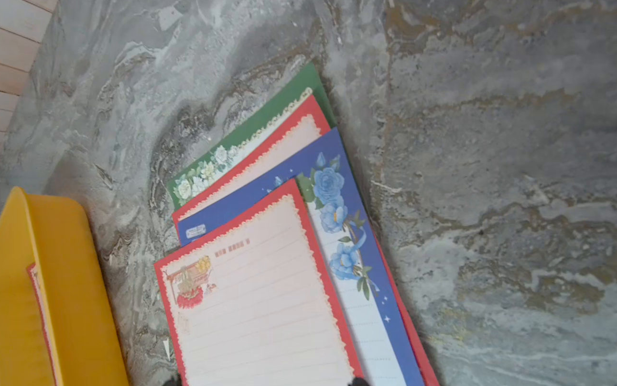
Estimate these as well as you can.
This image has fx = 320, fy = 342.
Query: Calculate the distance from the spot at pixel (411, 67) to the spot at pixel (105, 327). Use inches.
Result: 14.9 inches
Query: Guess how far the spot at pixel (465, 263) is from the lens. Use inches.
Result: 6.5 inches
Query: Where along the depth axis is the spot at pixel (416, 256), counting from the camera, in inches?
Result: 6.9 inches
Query: The spot at pixel (105, 327) farther than the spot at pixel (324, 298) by, in inches?
Result: 5.0 inches
Query: I want to know how far the spot at pixel (411, 67) is from the camera. Use inches.
Result: 7.1 inches
